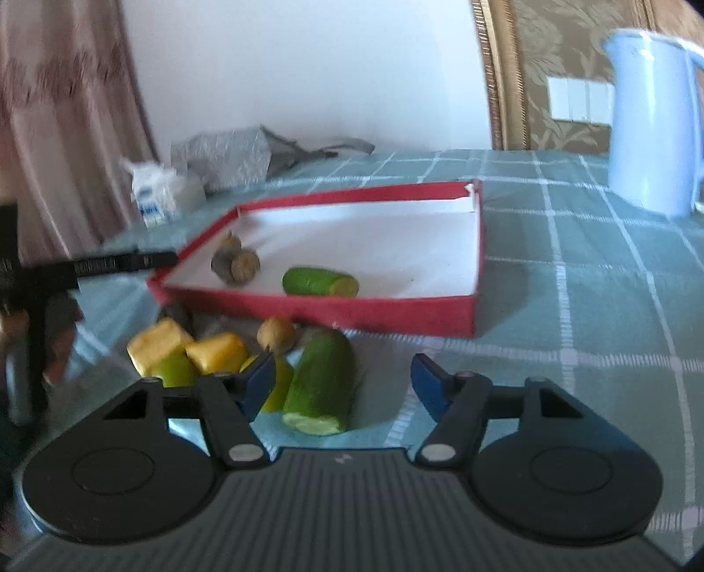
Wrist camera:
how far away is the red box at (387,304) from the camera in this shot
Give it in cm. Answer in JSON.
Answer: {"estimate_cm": 19.9}
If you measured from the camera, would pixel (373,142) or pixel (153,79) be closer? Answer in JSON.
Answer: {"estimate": "pixel (373,142)"}
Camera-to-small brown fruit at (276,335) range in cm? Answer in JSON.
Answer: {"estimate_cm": 21.8}
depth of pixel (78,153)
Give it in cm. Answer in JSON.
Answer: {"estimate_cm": 85.4}
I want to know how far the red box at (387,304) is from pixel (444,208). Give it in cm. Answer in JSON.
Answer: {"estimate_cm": 18.7}
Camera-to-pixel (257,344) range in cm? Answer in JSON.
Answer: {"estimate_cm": 24.0}
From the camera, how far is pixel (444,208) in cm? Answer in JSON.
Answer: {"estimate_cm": 33.9}
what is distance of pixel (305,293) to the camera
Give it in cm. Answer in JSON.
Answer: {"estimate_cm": 23.9}
